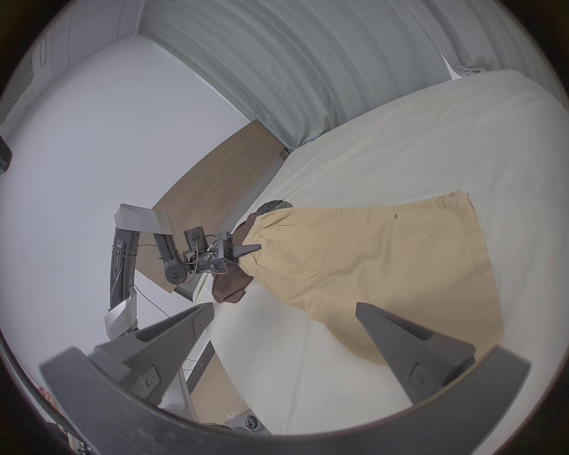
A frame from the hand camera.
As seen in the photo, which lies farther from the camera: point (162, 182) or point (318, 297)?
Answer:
Point (162, 182)
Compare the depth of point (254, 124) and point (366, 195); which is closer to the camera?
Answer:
Point (366, 195)
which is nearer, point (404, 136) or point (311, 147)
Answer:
Point (404, 136)
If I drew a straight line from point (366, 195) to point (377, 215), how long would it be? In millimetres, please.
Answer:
Approximately 107 mm
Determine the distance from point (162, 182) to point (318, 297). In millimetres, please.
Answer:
Approximately 1108 mm
